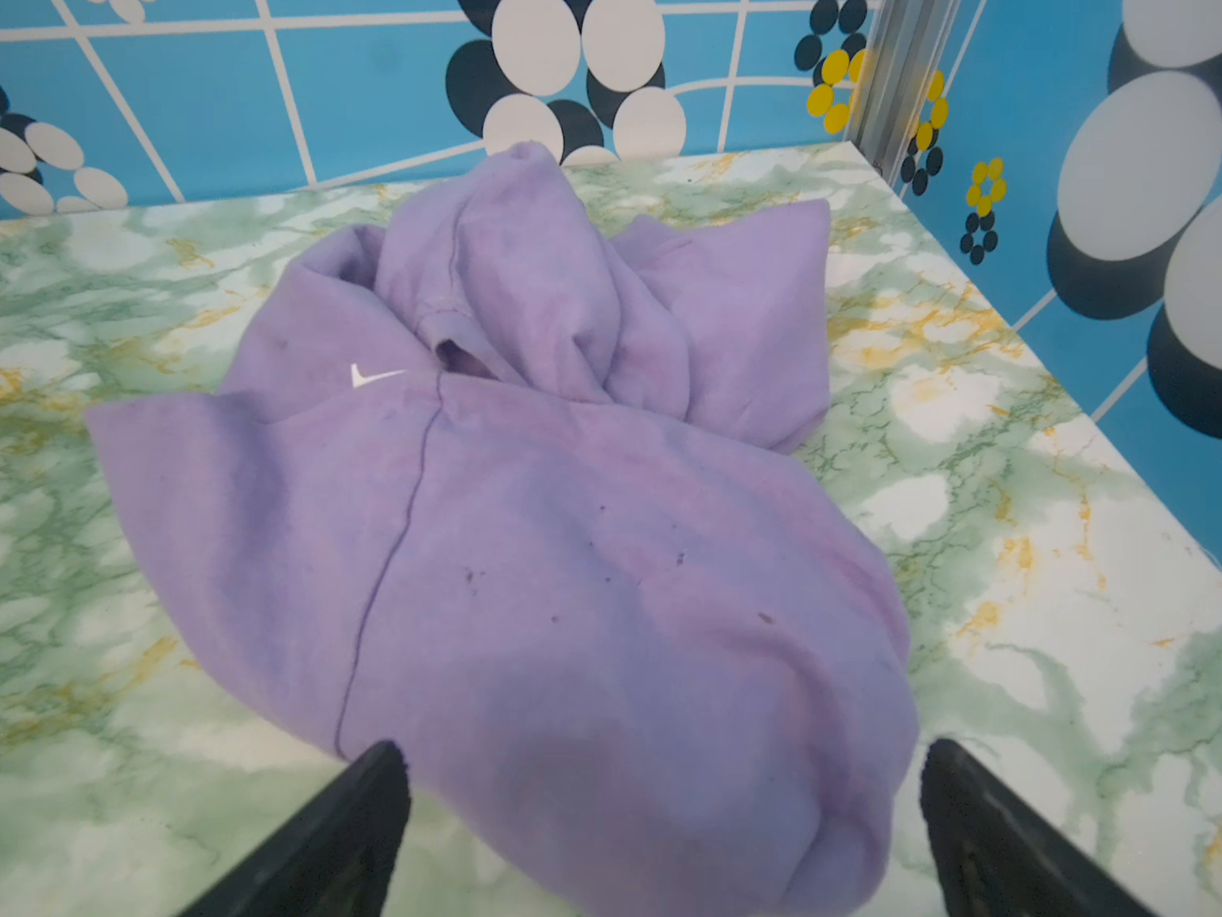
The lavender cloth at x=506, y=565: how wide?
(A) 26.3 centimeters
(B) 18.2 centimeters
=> B
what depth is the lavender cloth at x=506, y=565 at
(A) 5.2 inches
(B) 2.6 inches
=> A
